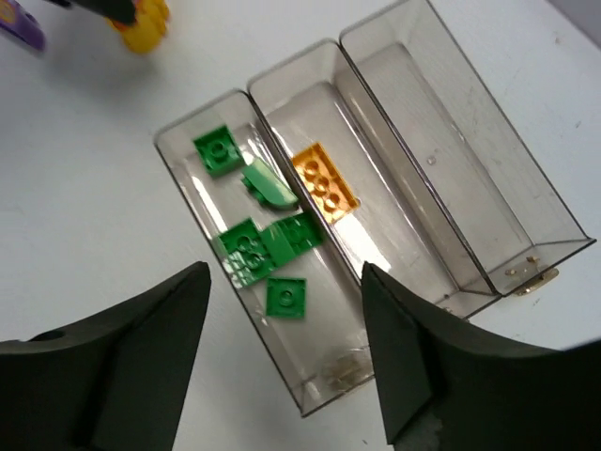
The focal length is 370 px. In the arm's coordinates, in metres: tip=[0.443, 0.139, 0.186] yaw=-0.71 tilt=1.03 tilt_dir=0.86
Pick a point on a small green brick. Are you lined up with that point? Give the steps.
Small green brick: pixel (286, 293)
Going straight down, the gripper lands at: (292, 278)
Gap right in the image: about -0.004 m
Gap up in the image: about -0.012 m
Image right, in the arm's axes = (cos(yaw), sin(yaw)) = (cos(-0.71), sin(-0.71)) = (0.758, -0.652)
Image up, in the arm's axes = (-sin(yaw), cos(yaw)) = (0.652, 0.758)
Move = gap right * image right + gap up * image up = -0.004 * (0.758, -0.652) + (-0.012) * (0.652, 0.758) = (-0.011, -0.006) m
Target = tip + move = (0.443, 0.139) + (-0.011, -0.006) = (0.432, 0.133) m
Distance to move = sqrt((-0.011)^2 + (-0.006)^2) = 0.013 m
Lined up (within 0.02 m)? 0.013 < 0.02, so yes
